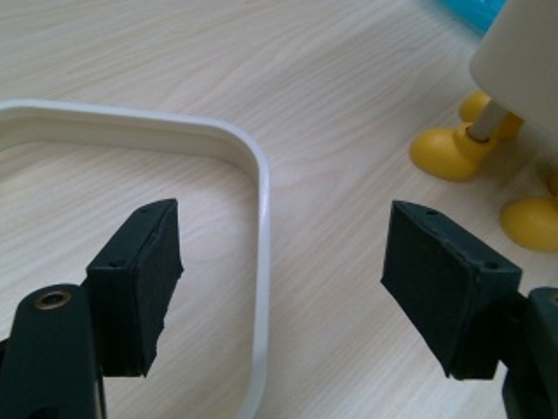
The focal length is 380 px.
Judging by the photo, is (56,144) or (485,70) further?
(56,144)

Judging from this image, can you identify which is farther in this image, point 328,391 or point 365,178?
point 365,178

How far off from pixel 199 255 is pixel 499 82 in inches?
6.99

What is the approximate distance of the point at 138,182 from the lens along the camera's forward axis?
22.3 cm

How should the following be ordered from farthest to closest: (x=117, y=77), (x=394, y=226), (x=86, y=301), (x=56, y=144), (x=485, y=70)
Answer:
(x=117, y=77) → (x=56, y=144) → (x=485, y=70) → (x=394, y=226) → (x=86, y=301)

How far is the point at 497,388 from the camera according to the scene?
0.634 ft

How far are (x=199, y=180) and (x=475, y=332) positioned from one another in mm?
183

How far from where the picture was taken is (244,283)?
0.20 metres

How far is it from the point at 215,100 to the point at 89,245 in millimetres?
137

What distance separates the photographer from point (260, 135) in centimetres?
26.1

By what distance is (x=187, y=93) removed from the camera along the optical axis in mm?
273

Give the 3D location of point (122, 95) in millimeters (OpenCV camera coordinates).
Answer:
(-112, -82, 262)

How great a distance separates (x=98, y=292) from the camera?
0.226ft

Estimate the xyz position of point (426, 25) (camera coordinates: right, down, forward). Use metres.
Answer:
(0.144, -0.181, 0.382)

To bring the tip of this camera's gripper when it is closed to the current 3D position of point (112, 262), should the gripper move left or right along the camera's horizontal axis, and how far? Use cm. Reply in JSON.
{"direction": "left", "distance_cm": 3.3}

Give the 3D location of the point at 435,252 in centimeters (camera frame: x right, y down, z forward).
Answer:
(3.4, 0.9, 8.6)

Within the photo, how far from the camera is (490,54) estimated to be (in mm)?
198

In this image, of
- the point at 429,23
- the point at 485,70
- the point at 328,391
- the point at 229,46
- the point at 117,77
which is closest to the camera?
the point at 328,391

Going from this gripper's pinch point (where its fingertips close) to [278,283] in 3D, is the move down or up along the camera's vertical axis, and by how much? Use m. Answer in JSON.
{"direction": "down", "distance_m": 0.032}

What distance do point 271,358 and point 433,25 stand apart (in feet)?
1.18

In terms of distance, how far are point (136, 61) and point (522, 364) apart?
0.980 ft

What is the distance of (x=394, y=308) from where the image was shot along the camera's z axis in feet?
0.68

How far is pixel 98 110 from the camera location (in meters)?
0.21

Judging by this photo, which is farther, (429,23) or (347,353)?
(429,23)

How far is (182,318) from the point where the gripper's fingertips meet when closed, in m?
0.10

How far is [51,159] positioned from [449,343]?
232 millimetres

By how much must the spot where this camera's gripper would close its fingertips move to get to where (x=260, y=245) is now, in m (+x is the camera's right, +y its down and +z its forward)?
(-0.010, 0.009, 0.065)
